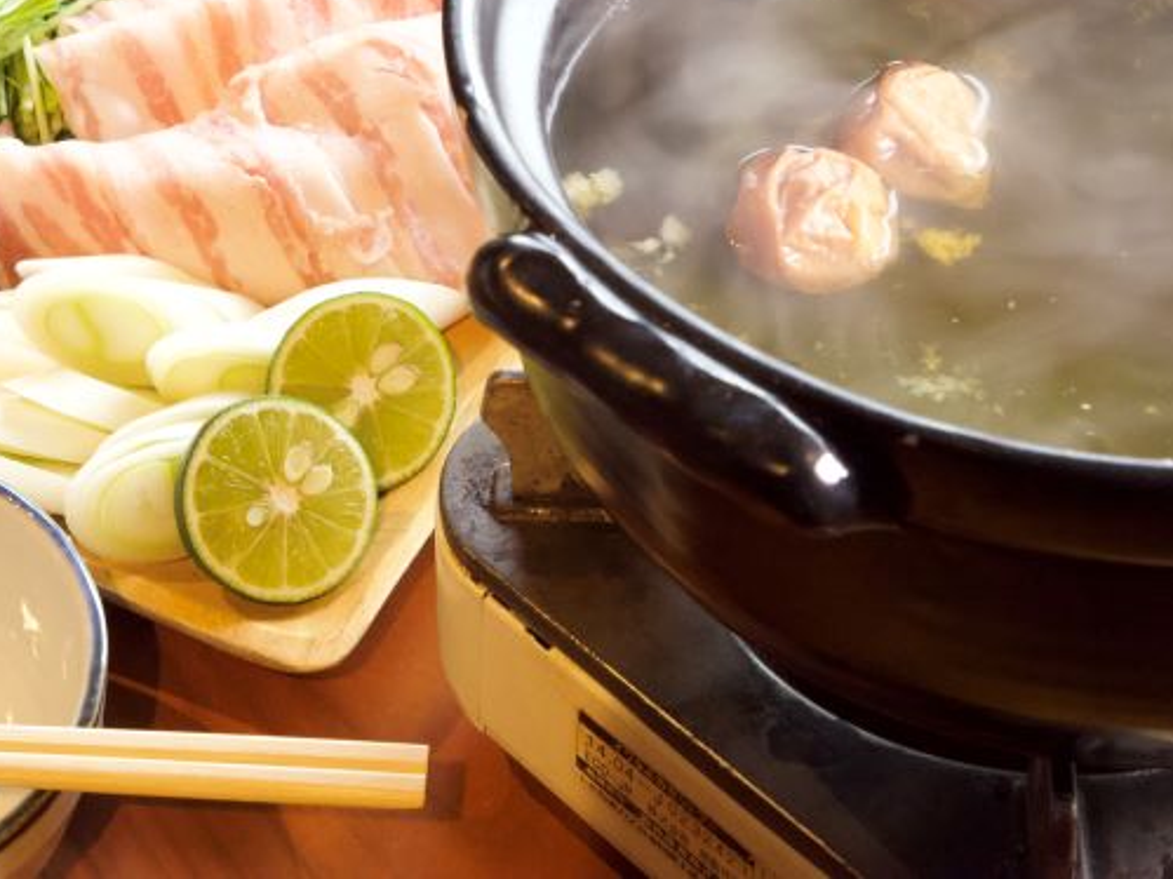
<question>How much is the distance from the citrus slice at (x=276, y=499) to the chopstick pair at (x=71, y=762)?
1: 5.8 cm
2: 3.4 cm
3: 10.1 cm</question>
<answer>3</answer>
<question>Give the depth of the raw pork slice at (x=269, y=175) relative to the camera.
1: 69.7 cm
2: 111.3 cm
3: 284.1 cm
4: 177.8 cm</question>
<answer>1</answer>
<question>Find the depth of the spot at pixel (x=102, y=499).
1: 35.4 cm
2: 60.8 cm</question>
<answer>2</answer>
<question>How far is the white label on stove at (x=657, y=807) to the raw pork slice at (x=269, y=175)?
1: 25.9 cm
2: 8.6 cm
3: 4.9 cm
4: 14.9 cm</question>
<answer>1</answer>
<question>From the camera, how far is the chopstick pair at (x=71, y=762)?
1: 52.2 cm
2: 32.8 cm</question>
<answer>1</answer>
